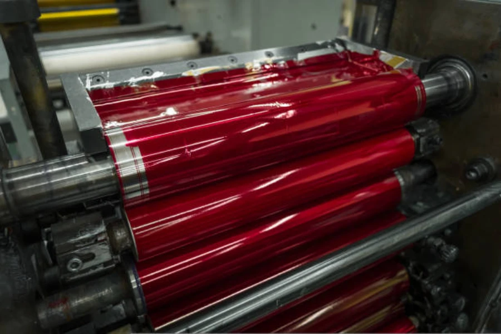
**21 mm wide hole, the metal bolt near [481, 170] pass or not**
no

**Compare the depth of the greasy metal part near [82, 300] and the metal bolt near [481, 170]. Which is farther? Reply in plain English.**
Of the greasy metal part near [82, 300] and the metal bolt near [481, 170], the one farther from the camera is the metal bolt.

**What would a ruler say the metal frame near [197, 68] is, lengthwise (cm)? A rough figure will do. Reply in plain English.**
The physical length of the metal frame near [197, 68] comes to roughly 47 cm.

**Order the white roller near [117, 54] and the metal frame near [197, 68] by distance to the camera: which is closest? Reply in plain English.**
Between the white roller near [117, 54] and the metal frame near [197, 68], the lens is nearest to the metal frame.

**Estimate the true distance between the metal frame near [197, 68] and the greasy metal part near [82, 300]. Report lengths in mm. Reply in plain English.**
Between the metal frame near [197, 68] and the greasy metal part near [82, 300], the distance is 327 mm.

